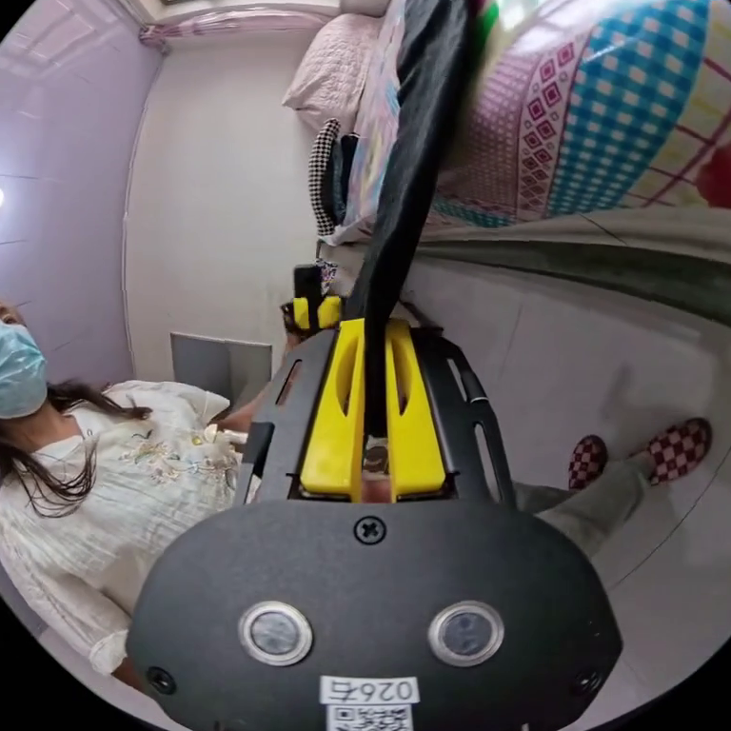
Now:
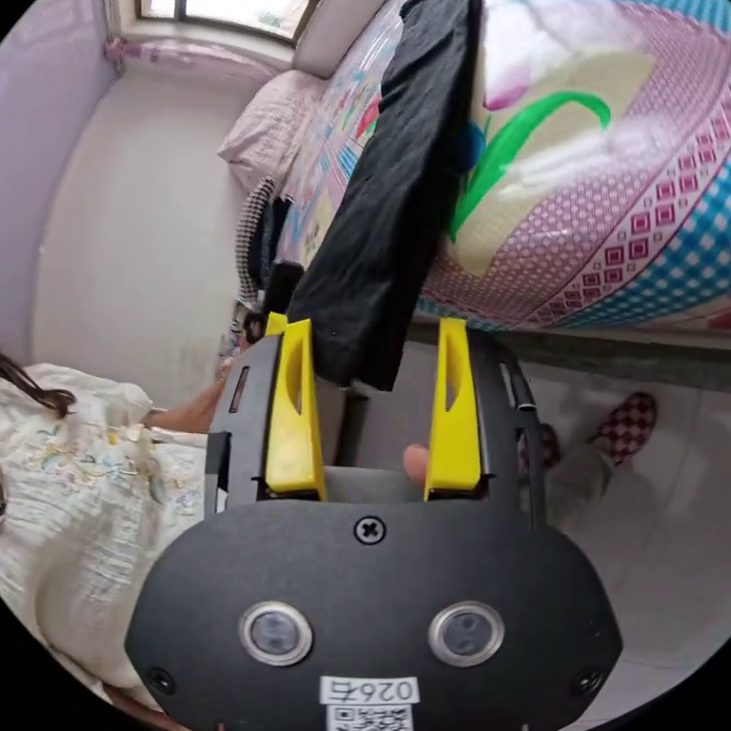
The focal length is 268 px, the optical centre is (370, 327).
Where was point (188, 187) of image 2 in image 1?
[261, 138]
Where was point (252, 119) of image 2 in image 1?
[312, 66]
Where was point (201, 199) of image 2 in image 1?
[275, 147]
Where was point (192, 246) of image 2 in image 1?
[272, 192]
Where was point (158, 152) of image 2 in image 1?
[226, 111]
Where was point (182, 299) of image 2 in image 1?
[266, 241]
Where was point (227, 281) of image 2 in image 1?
[306, 221]
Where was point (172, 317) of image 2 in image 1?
[258, 258]
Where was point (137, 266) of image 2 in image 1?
[221, 215]
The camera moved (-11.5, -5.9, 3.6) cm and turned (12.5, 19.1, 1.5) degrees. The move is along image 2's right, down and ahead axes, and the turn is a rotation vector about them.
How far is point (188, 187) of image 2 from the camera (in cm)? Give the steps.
In image 1: (261, 138)
Lens distortion: too large to triangulate
Depth ≈ 187.1 cm
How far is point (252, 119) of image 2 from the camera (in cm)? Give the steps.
In image 1: (312, 66)
Lens distortion: too large to triangulate
Depth ≈ 153.5 cm
